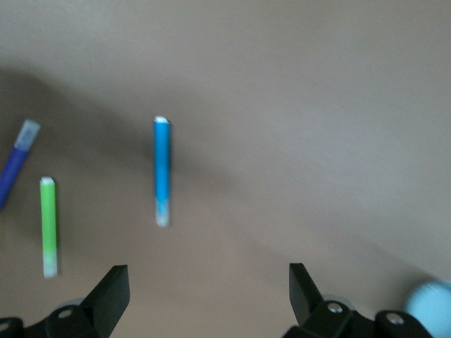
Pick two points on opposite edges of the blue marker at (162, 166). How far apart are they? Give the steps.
Actual size ≈ 13.6 cm
Endpoints: (162, 117), (162, 227)
Size in pixels = 227 − 117 = 110 px
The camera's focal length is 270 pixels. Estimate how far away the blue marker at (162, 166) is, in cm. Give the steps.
Distance from the camera = focal length × actual size ÷ size in pixels = 270 × 13.6 ÷ 110 = 33.4 cm
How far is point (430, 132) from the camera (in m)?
0.315
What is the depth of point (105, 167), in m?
0.334
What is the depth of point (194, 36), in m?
0.303
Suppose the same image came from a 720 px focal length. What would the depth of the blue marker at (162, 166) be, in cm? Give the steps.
Distance from the camera = focal length × actual size ÷ size in pixels = 720 × 13.6 ÷ 110 = 89.0 cm
